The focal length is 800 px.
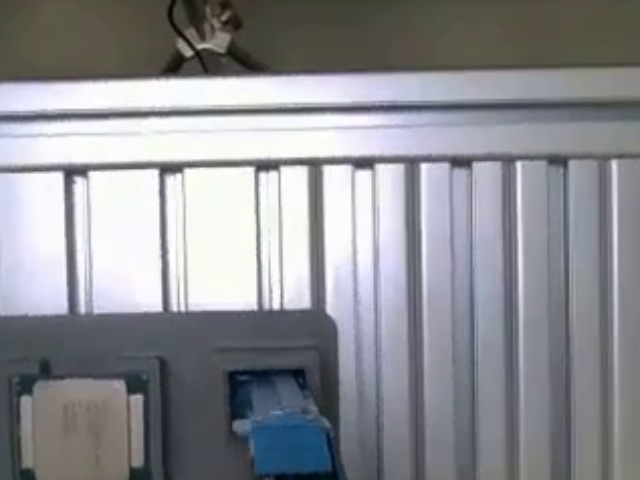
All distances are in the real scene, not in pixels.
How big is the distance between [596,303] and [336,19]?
911mm

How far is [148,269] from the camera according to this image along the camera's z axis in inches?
12.68

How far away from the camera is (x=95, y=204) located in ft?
1.058

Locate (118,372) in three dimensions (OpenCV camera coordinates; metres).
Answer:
(-0.080, 0.052, 0.307)

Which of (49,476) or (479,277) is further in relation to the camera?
(479,277)

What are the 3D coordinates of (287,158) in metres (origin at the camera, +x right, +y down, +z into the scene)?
(-0.014, -0.033, 0.329)

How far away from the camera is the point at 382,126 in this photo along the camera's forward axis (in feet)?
1.096

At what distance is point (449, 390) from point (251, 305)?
89 mm

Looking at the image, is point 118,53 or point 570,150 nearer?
point 570,150

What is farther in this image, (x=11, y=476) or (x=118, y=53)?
(x=118, y=53)

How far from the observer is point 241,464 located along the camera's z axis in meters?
0.315

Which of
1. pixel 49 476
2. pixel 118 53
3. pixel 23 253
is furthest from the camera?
pixel 118 53

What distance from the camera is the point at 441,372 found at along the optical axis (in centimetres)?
32.9

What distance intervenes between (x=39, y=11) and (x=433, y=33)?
568 millimetres

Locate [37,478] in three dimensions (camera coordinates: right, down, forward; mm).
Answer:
(-110, 93, 295)

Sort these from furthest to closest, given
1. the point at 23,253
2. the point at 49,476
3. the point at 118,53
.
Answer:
the point at 118,53 > the point at 23,253 > the point at 49,476

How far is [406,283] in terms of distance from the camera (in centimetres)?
33.0

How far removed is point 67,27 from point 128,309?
94.2cm

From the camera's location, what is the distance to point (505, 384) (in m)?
0.331

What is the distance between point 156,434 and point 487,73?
198mm

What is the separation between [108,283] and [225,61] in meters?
0.561

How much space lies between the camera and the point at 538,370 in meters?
0.332

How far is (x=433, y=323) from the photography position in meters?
0.330
